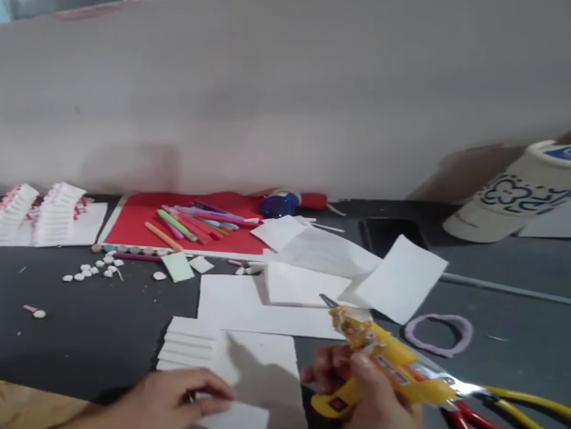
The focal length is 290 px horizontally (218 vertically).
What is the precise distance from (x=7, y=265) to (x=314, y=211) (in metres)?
0.63

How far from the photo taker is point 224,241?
54.2cm

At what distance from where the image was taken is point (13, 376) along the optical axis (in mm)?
230

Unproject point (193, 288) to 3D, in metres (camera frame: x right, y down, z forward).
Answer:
(-0.127, 0.148, 0.440)

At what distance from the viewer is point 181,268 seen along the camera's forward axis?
46.5 cm

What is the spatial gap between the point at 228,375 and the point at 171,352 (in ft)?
0.25

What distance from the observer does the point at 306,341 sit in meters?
0.40

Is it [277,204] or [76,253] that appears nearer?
[76,253]

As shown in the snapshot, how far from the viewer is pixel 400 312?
0.48m

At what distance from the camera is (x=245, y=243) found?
552 mm

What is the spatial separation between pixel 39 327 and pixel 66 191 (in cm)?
38.3

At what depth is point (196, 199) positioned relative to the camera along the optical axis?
643 mm

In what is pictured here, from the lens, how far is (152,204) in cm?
61.0

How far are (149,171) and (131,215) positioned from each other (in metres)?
0.13

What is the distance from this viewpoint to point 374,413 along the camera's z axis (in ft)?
0.82

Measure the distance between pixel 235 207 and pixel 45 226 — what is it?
0.40m

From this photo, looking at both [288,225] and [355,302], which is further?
[288,225]

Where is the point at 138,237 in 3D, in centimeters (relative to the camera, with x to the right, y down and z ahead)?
(-25.6, 4.3, 50.6)

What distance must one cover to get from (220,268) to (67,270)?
0.28 metres

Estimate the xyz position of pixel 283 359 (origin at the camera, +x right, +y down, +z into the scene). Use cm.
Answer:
(0.9, 23.6, 36.7)
